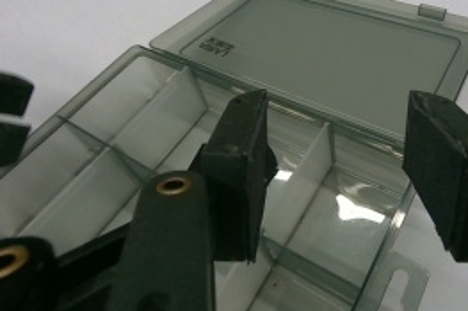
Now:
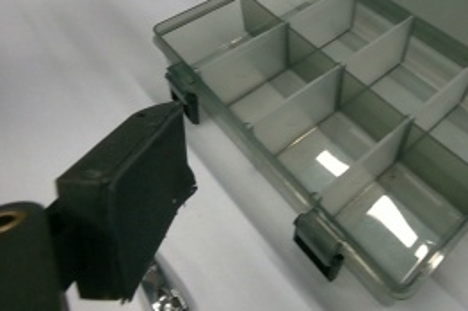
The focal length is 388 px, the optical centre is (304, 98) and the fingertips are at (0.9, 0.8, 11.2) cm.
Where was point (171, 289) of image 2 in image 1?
out of view
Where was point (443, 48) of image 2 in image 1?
[292, 120]
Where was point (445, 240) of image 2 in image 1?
out of view
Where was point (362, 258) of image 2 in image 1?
out of view
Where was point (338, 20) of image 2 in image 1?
[187, 107]
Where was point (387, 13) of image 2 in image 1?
[235, 86]
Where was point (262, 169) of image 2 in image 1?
out of view
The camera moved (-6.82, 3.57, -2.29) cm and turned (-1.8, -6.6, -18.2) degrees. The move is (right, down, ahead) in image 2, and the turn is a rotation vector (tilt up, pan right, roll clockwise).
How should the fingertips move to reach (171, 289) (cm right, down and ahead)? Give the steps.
In image 1: out of view, so can't triangulate
Estimated depth ≈ 17.0 cm
Right of the camera ≈ -5.9 cm
Down from the camera ≈ 8.5 cm
From the fingertips = (right, down, depth) − fingertips = (-5.9, 8.5, 17.0) − (0.9, 0.8, 11.2) = (-6.8, 7.7, 5.8) cm
Would the fingertips close on that exact spot? no
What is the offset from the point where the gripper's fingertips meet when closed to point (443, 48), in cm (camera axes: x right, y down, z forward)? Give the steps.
In image 1: (292, 120)
Lens distortion: small
Corrected for the turn = (292, 120) rotated by (1.8, 6.6, 18.2) degrees = (332, 110)
Shift in x = 332 − 443 = -111 px
Pixels from centre = 332 − 304 = 28 px
Depth = (focal length × move right − pixels from centre × move ahead) / shift = (388 × (-6.82) − 28 × (-2.29)) / (-111) = (-2646.16 − (-64.12)) / (-111) = -2582.04 / (-111) = 23.3 cm
Right of the camera = (x − centre x) × depth / focal length = (443 − 304) × 23.3 / 388 = 8.3 cm
Down from the camera = (y − centre y) × depth / focal length = (48 − 98) × 23.3 / 388 = -3.0 cm
From the fingertips = (right, down, depth) − fingertips = (8.3, -3.0, 23.3) − (0.9, 0.8, 11.2) = (7.4, -3.8, 12.1) cm
Would the fingertips close on that exact spot? no
